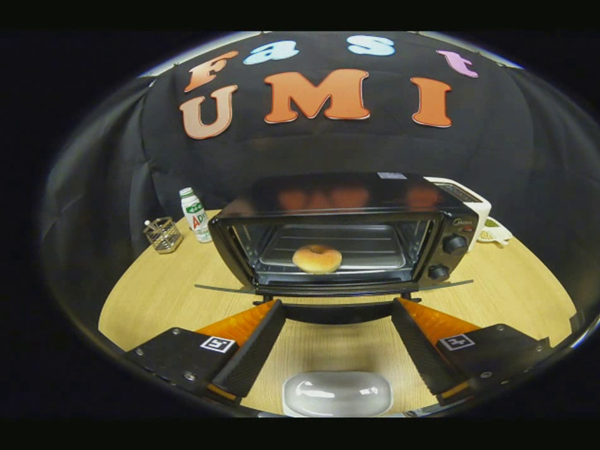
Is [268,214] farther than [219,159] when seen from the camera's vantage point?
No

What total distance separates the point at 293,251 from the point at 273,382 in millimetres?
254

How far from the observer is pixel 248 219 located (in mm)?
265

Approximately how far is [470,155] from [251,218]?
92.2 centimetres

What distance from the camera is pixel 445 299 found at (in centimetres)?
27.7

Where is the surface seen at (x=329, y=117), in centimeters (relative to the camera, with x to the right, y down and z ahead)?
(9.2, -47.6, 68.6)

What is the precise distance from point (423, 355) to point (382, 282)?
251mm

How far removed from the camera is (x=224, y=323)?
0.357 ft

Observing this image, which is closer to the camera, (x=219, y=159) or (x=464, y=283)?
(x=464, y=283)

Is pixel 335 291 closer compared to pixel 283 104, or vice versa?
pixel 335 291

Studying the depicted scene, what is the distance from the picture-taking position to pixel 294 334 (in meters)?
0.276

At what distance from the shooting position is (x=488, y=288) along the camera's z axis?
264mm

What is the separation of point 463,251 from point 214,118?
1.016 m

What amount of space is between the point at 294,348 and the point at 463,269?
0.382 meters

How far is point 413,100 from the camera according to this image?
1.835 ft

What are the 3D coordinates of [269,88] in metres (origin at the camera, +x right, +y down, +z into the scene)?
(-0.158, -0.623, 0.642)

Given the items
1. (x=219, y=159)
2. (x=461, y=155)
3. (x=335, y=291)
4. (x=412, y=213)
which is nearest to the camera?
(x=412, y=213)

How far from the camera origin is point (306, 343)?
26.2 centimetres

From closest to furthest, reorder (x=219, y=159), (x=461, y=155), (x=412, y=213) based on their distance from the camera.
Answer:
1. (x=412, y=213)
2. (x=461, y=155)
3. (x=219, y=159)

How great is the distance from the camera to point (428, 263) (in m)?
0.253

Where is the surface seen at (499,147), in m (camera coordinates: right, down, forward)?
(0.879, -0.442, 0.536)

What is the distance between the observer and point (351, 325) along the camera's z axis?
0.278 m
